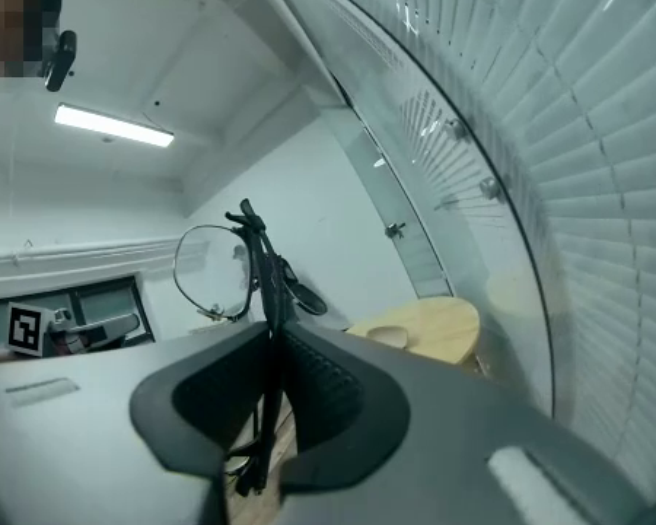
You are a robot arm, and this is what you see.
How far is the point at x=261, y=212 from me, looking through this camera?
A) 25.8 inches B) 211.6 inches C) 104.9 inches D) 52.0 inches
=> C
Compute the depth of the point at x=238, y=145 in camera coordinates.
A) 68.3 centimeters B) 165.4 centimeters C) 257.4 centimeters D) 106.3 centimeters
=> C
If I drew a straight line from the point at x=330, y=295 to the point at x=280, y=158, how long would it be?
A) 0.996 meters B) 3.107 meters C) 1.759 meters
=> C
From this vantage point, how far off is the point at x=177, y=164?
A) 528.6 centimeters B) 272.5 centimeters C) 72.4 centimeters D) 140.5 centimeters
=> B
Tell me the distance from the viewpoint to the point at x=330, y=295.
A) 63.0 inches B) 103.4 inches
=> B
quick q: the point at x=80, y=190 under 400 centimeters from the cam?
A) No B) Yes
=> B
